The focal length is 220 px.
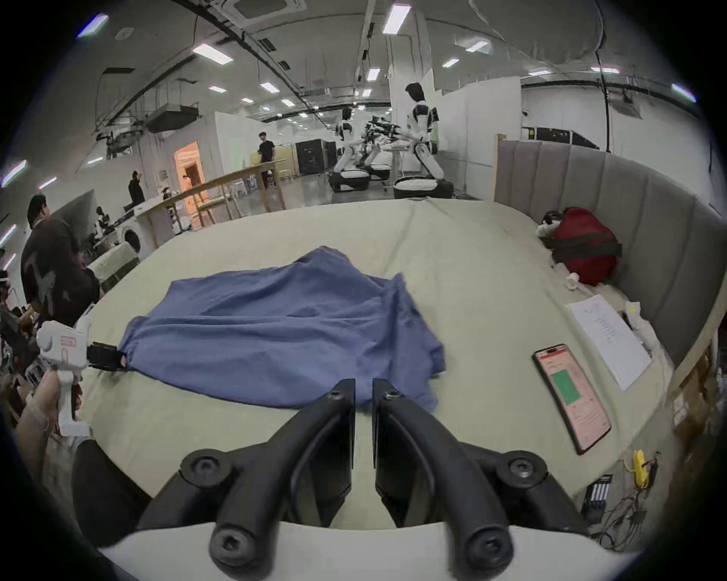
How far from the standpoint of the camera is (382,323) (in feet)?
0.939

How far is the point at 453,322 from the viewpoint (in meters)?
0.312

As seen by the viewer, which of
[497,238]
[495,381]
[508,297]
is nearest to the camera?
[495,381]

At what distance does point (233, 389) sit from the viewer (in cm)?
22.6

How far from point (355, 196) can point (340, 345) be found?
331.4cm

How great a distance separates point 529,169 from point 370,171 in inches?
158.78

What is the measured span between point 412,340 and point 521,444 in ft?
0.616

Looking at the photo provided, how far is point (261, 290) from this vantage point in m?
0.394

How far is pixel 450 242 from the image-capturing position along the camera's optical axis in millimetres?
539

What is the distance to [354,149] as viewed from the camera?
10.443 feet

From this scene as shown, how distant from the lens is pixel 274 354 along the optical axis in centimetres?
26.8

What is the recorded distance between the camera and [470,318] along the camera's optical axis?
1.033ft

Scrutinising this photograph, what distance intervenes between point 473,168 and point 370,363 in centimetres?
324.1

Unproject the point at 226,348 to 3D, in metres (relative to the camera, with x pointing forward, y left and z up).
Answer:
(0.282, 0.213, -0.090)

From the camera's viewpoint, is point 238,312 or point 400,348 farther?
point 238,312

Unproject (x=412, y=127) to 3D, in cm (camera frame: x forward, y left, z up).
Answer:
(192.0, -54.4, 184.3)

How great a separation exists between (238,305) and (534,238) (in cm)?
84.4

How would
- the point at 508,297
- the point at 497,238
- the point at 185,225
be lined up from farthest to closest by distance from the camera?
the point at 185,225 → the point at 497,238 → the point at 508,297

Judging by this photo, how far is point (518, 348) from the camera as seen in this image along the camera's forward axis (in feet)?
0.835

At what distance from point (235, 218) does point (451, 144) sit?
3.581 m

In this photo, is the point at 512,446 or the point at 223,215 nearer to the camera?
the point at 512,446

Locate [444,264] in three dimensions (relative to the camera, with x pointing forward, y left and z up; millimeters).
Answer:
(450, -179, 58)

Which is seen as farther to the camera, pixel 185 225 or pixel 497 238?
pixel 185 225
